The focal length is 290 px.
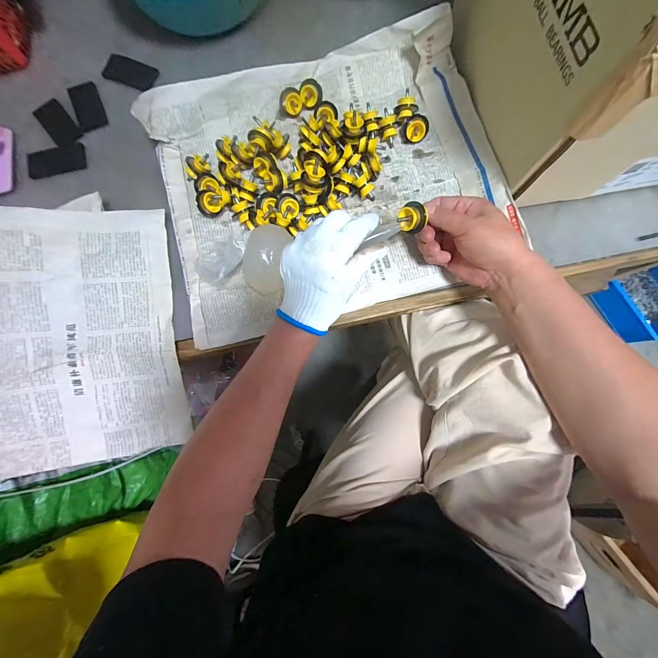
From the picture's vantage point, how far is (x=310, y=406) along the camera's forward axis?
37.36 inches

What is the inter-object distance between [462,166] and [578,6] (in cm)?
16.7

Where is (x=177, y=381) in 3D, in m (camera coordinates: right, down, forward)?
(-0.208, 0.072, 0.397)

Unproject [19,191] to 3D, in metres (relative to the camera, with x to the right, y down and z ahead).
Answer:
(-0.439, -0.195, 0.410)

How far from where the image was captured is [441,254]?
1.138 feet

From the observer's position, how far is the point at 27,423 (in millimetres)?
359

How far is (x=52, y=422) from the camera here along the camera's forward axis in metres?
0.37

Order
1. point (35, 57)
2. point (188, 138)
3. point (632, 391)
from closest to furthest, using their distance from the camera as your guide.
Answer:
point (632, 391)
point (188, 138)
point (35, 57)

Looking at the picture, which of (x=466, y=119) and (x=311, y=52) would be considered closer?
(x=466, y=119)

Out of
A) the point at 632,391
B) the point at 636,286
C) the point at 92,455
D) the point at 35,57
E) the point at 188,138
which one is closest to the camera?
the point at 632,391

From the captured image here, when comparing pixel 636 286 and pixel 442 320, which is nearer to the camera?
pixel 442 320

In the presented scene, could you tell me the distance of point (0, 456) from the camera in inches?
13.86

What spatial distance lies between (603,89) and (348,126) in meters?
0.26

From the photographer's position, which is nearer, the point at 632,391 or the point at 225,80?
the point at 632,391

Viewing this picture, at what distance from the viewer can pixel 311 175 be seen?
1.198 ft

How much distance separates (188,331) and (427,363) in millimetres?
329

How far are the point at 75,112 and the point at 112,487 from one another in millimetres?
712

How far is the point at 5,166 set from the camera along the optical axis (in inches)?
16.72

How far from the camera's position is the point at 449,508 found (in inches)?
14.26

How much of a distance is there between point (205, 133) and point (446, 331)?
0.45m

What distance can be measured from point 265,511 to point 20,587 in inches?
22.67

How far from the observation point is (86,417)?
1.241 feet

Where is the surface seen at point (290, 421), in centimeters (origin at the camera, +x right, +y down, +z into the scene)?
(-12.3, 29.9, 93.2)
